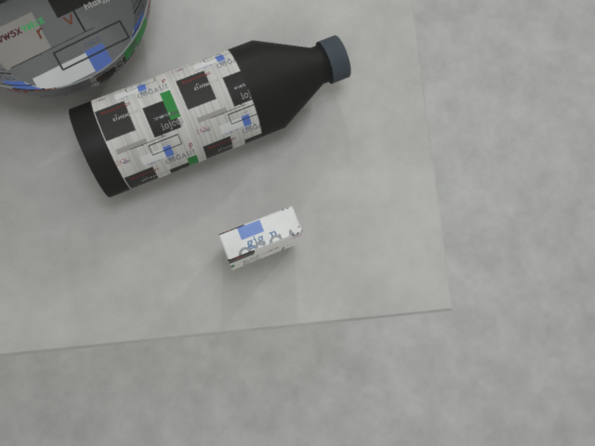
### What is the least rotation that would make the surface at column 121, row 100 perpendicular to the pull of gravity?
31 degrees.

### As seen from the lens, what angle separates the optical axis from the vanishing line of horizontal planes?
80 degrees.

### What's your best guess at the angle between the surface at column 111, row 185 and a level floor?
68 degrees.

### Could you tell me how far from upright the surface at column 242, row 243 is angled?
90 degrees.

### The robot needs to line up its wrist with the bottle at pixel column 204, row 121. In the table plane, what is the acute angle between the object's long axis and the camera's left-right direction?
24 degrees.

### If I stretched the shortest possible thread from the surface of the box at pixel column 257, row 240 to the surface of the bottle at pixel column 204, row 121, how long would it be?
5.6 centimeters.

